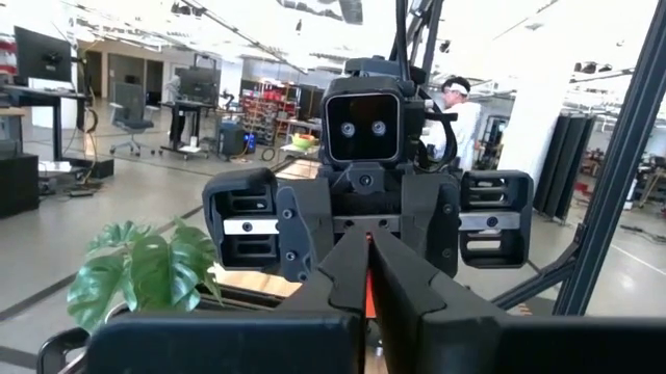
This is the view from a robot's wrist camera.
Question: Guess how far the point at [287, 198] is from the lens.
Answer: 187 millimetres.

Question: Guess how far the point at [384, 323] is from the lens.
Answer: 84 millimetres.

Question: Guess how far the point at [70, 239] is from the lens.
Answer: 2594 millimetres.

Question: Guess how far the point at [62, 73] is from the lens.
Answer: 3426 millimetres.

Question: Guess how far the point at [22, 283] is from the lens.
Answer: 2004 millimetres.

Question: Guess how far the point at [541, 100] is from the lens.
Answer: 4392 millimetres.

